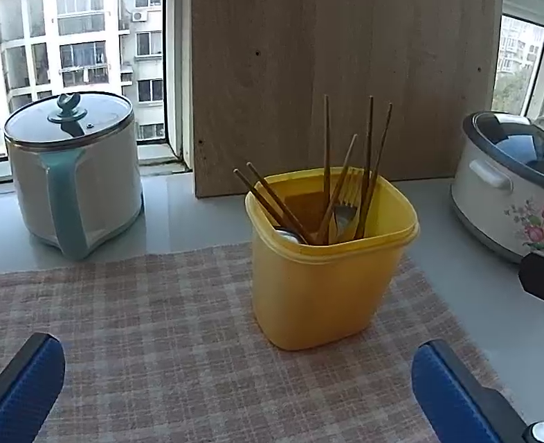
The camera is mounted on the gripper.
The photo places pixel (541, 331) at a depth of 45.0 centimeters.
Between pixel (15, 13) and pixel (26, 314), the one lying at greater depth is pixel (15, 13).
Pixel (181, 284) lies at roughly 46.6 centimeters from the camera.
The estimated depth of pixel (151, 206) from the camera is 58.9 centimeters.
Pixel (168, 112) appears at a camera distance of 66.6 centimeters.
